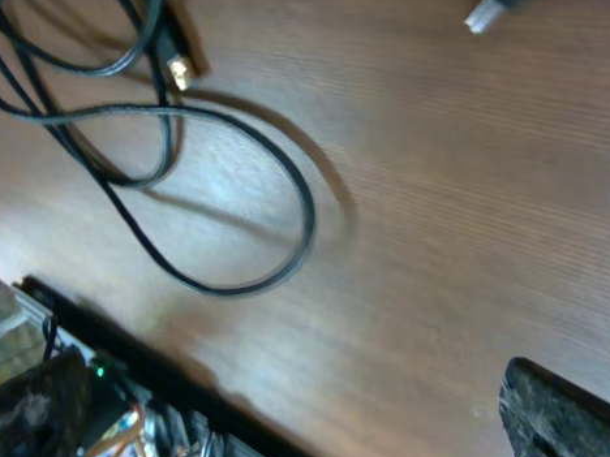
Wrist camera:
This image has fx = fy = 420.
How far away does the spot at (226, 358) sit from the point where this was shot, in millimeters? The range from the camera to the spot at (226, 358) is 323 millimeters.
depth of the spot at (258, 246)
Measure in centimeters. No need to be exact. The z-distance from the camera to the spot at (258, 246) is 24 centimeters.
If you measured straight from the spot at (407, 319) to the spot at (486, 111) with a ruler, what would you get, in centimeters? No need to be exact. The actual distance between the spot at (407, 319) and the spot at (486, 111) is close to 10 centimeters.
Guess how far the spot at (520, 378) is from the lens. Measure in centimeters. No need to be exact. The distance from the camera to the spot at (520, 378) is 9 centimeters.
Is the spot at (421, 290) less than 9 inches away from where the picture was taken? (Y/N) Y
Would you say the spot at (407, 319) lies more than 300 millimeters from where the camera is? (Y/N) N
